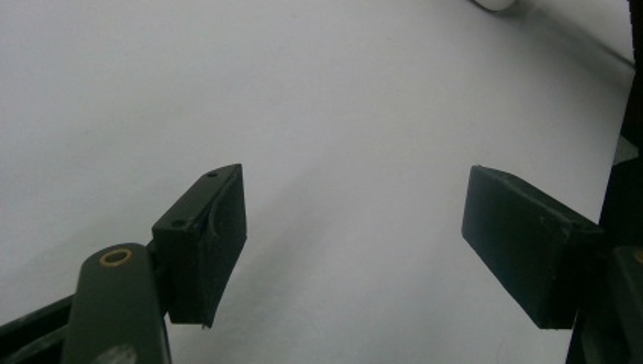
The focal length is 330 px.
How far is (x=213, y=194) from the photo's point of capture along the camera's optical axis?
0.264 feet

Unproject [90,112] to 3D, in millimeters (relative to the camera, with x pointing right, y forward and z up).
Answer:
(-112, 159, 34)

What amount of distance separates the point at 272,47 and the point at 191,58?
0.051m

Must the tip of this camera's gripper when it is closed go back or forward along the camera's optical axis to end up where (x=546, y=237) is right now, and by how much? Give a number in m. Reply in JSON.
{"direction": "back", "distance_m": 0.039}

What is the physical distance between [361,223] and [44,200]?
0.462 ft

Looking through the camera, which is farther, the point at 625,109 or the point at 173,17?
the point at 625,109

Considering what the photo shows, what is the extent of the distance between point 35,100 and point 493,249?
0.663 ft

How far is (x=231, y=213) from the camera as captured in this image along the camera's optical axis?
0.089 meters

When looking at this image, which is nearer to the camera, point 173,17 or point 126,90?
point 126,90

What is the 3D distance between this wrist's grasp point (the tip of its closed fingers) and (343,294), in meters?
0.063

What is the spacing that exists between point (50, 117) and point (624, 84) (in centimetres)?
45.0

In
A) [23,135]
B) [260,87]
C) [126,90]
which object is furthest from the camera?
[260,87]

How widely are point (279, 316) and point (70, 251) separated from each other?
0.088 metres

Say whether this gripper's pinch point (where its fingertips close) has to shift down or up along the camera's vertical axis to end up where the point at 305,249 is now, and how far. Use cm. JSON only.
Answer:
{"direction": "down", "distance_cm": 3.0}

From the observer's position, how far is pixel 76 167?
0.145 meters

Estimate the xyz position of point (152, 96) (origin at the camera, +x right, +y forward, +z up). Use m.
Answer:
(-0.089, 0.172, 0.045)

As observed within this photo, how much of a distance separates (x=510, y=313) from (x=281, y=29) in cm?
21.8

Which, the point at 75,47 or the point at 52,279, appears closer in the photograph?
the point at 52,279

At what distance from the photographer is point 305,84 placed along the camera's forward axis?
0.205 m

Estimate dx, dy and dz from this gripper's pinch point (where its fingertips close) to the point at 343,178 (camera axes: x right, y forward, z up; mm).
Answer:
(2, 69, 4)

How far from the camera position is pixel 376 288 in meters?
0.156

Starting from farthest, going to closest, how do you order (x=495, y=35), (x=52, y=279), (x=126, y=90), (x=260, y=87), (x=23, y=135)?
(x=495, y=35) → (x=260, y=87) → (x=126, y=90) → (x=23, y=135) → (x=52, y=279)

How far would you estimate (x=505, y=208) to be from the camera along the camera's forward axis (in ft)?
0.283

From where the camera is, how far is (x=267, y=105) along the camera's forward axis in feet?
0.621

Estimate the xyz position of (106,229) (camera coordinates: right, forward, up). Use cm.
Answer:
(-9.0, 13.7, -2.0)

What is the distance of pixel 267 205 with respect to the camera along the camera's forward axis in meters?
0.161

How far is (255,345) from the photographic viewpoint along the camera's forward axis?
5.19 inches
